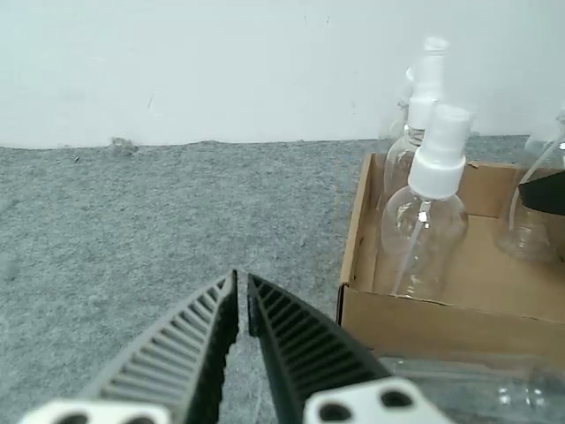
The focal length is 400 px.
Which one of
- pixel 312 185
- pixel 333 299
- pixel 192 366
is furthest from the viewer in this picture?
pixel 312 185

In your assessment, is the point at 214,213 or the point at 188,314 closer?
the point at 188,314

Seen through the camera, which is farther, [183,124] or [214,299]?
[183,124]

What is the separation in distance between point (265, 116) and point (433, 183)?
379 mm

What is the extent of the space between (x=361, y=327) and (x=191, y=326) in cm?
16.8

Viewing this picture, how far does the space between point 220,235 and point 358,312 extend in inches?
7.58

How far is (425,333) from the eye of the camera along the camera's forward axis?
0.238m

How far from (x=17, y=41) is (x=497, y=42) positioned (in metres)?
0.587

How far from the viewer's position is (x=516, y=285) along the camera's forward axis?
1.040ft

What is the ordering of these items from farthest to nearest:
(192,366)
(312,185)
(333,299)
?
(312,185) → (333,299) → (192,366)

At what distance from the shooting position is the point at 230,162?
0.501m

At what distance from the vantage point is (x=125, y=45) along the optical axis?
49.8 cm

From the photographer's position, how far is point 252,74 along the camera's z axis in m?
0.516

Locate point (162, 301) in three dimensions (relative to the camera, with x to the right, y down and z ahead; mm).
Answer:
(-96, 70, 326)

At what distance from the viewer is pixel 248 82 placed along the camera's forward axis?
52.3 centimetres

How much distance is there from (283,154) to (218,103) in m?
0.118

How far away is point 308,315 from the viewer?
0.105 metres

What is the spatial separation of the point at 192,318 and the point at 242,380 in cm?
17.4

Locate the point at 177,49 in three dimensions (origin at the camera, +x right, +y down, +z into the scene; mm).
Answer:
(-130, -207, 500)

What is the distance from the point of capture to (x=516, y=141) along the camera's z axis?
52.4 cm

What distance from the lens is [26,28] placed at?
0.488 meters

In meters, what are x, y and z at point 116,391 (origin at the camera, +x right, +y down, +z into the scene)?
(-0.033, 0.035, 0.080)

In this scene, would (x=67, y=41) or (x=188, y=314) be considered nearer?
(x=188, y=314)
